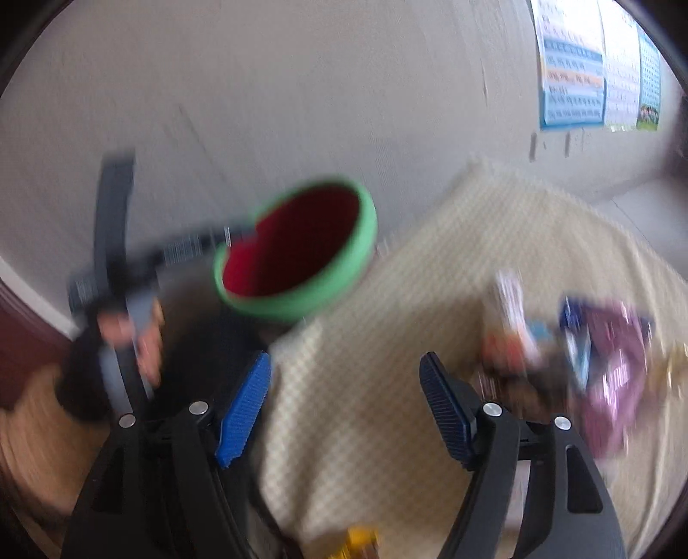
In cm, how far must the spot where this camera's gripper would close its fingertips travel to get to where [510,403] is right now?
13.1

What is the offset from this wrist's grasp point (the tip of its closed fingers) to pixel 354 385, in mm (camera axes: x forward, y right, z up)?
(109, 9, -53)

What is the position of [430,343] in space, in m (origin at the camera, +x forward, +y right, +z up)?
(0.238, 0.082, -0.050)

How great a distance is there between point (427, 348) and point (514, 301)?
0.305 ft

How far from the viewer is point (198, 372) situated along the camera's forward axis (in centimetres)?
22.8

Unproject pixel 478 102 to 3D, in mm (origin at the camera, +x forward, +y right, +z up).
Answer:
(415, 294, 412)

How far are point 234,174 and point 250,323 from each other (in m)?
0.335

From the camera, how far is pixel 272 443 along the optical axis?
215 millimetres

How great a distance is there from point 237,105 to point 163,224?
32.4 cm

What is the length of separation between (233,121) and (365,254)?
362 millimetres

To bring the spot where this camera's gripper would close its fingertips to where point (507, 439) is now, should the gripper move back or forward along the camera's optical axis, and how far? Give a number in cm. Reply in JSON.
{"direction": "back", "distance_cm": 7.5}

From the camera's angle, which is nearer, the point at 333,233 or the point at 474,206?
the point at 474,206

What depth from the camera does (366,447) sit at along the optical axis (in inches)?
7.93

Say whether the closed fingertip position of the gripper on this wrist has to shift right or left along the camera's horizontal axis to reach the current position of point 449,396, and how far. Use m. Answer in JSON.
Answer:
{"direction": "right", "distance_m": 0.035}

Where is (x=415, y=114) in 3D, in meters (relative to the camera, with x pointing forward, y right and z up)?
(0.435, 0.143, 0.355)

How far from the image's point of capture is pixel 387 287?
28.8 centimetres

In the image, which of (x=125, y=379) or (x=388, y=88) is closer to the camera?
(x=125, y=379)

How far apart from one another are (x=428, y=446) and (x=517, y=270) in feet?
0.666

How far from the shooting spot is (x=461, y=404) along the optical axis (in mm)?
74

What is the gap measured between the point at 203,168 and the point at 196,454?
53.7cm

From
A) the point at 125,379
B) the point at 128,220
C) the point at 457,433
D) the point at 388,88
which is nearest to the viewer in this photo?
the point at 457,433

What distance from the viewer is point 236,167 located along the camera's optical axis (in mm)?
455

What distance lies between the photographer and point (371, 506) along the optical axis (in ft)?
0.554

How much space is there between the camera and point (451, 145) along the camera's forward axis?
0.502 meters

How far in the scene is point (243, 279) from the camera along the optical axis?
0.406 metres

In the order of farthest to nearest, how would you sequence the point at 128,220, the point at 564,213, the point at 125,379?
the point at 128,220, the point at 564,213, the point at 125,379

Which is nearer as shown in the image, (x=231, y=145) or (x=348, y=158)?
(x=231, y=145)
